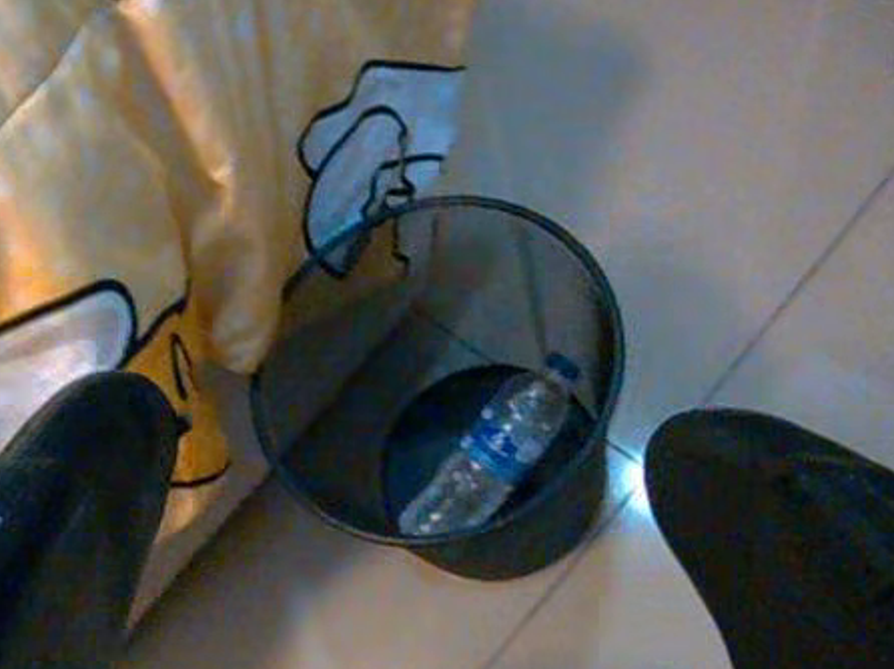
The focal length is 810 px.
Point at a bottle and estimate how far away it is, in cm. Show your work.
Pixel: (516, 427)
Endpoints: (468, 433), (524, 476)
Span in the image = sqrt((524 - 468)**2 + (476 - 433)**2) = 71 px
Physical span ~ 6.0 cm
Depth = focal length * physical span / span in the image = 810 * 6.0 / 71 = 68.5 cm
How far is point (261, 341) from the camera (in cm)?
49.6
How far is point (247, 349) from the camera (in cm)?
48.9
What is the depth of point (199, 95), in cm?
42.1
